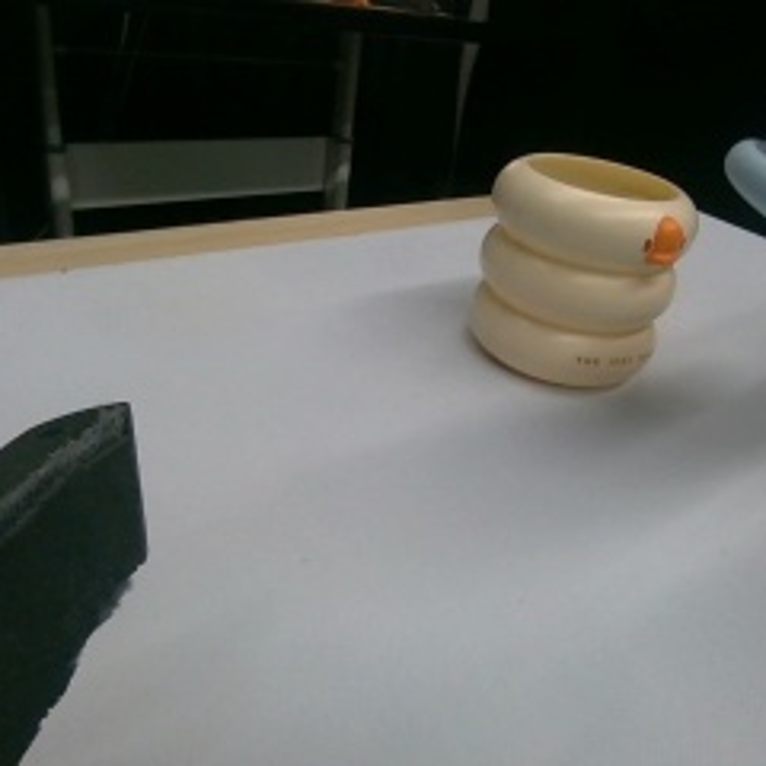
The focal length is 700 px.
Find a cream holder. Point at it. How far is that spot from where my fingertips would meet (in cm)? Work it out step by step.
Where the fingertips would meet: pixel (477, 429), depth: about 11.4 cm
Cream holder: pixel (588, 237), depth: about 31.4 cm
Forward = object depth - fingertip depth = 31.4 - 11.4 = 20.0 cm
Right of the fingertips: about 6.8 cm
Down from the fingertips: about -7.3 cm
Total distance = sqrt(forward^2 + right^2 + down^2) = sqrt(20.0^2 + 6.8^2 + (-7.3)^2) = 22.4 cm
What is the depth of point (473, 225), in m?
0.570
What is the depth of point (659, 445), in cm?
33.2
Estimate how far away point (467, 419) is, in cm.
32.5
